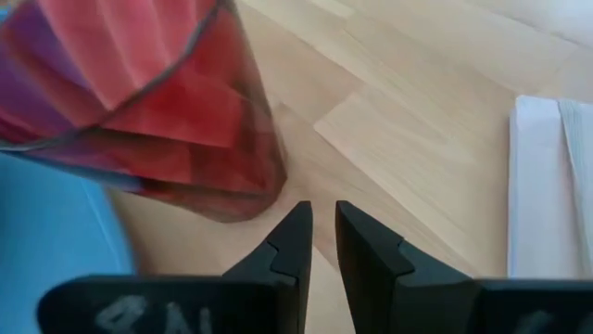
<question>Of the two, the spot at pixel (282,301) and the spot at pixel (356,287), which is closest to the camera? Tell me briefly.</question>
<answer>the spot at pixel (282,301)</answer>
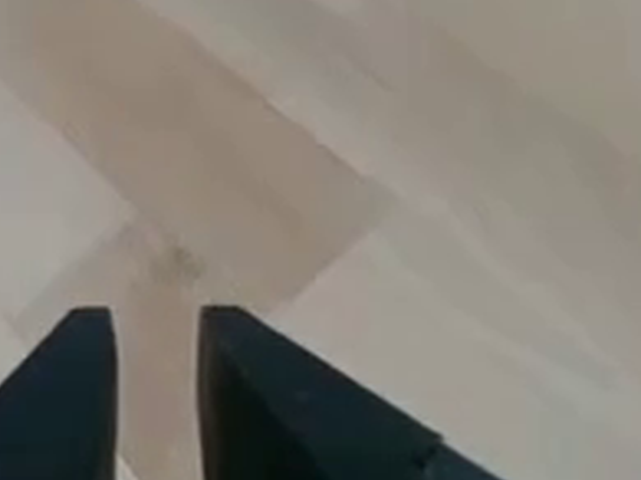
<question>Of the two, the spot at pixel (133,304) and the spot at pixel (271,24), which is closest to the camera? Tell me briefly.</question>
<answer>the spot at pixel (133,304)</answer>
